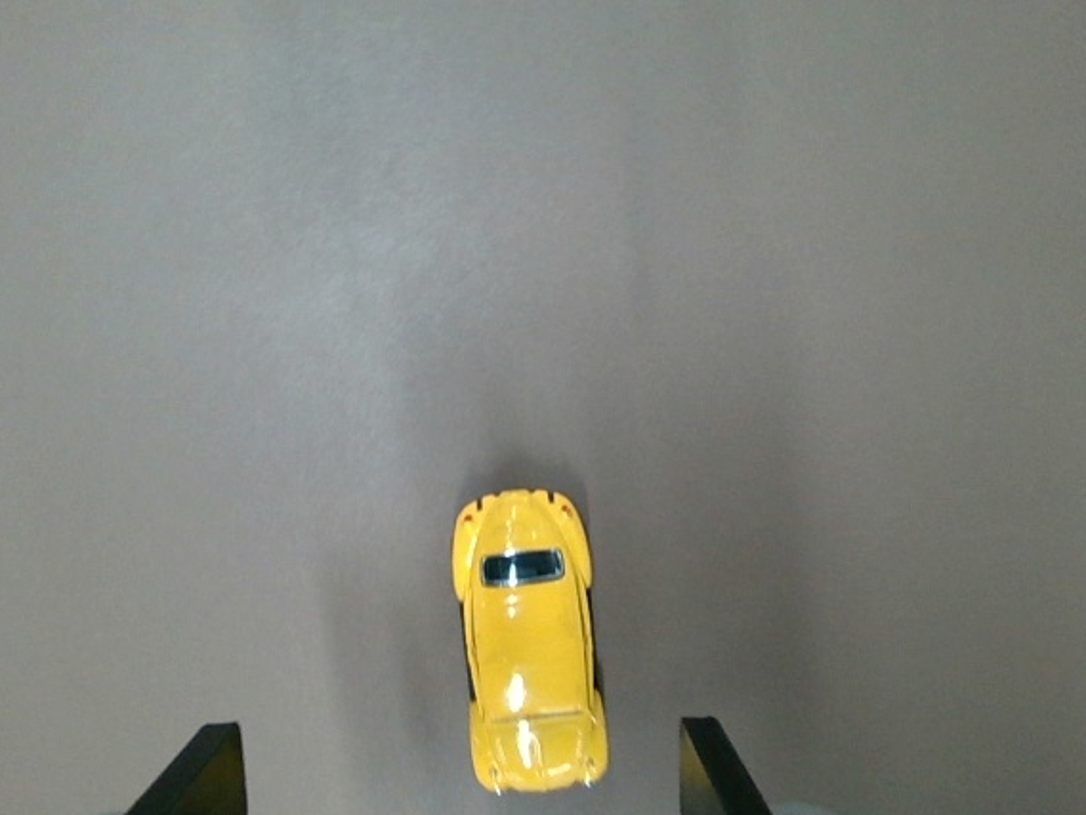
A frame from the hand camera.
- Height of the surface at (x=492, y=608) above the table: 1.3 inches
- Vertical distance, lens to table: 10.4 inches
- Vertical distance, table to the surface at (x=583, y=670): 1.2 inches
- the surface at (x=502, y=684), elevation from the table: 1.4 inches
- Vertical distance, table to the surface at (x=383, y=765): 0.0 inches
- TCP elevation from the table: 4.3 inches
